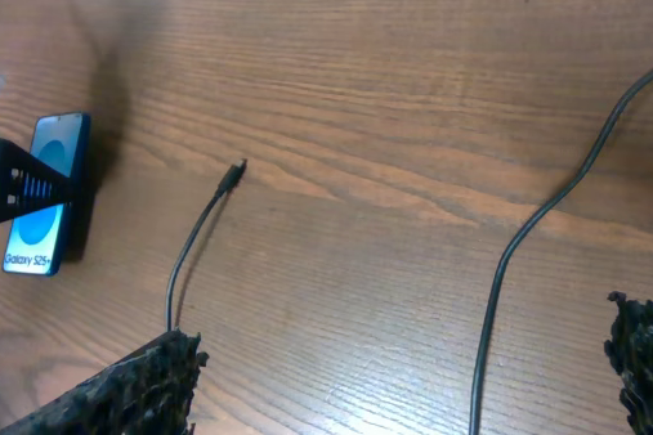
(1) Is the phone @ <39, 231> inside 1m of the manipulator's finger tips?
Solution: Yep.
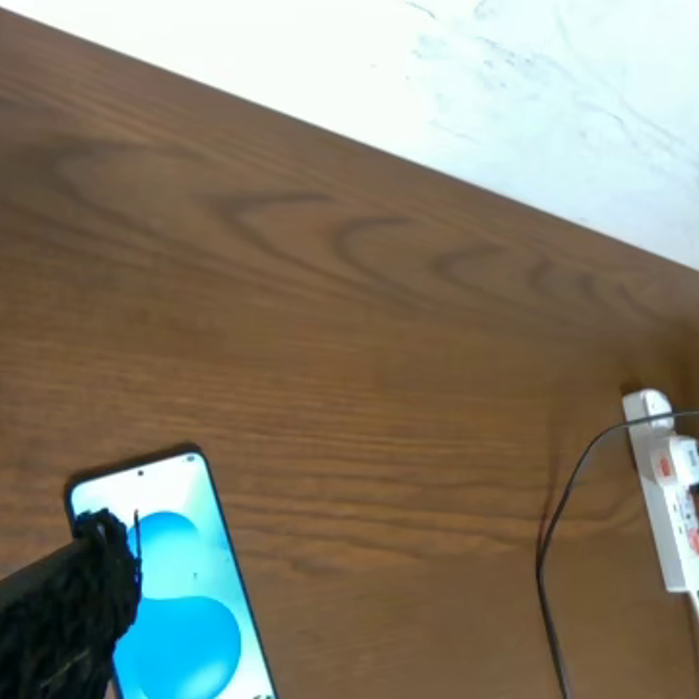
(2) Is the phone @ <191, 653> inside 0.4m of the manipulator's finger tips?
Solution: Yep.
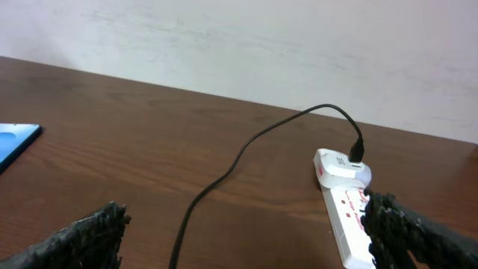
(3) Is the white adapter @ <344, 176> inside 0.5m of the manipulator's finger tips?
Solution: Yep.
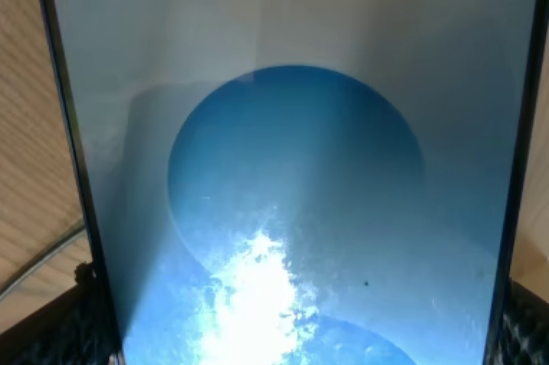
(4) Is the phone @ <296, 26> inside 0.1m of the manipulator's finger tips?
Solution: Yep.
